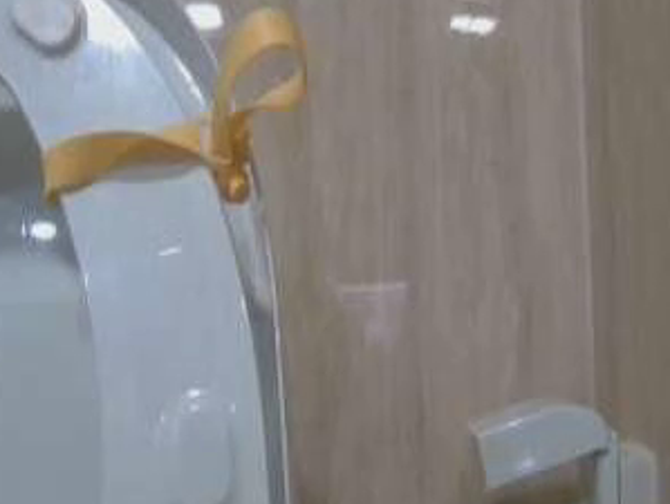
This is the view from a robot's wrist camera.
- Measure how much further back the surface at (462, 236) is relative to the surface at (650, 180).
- Roughly 6.0 inches farther from the camera.
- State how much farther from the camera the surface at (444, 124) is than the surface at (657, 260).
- The surface at (444, 124) is 7.1 inches farther back.
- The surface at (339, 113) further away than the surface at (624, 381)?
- yes
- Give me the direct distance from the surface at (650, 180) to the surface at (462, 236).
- Roughly 8.0 inches.
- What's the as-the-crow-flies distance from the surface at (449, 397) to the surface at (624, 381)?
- I'd say 6.7 inches.
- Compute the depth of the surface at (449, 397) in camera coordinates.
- Maybe 27.9 inches.
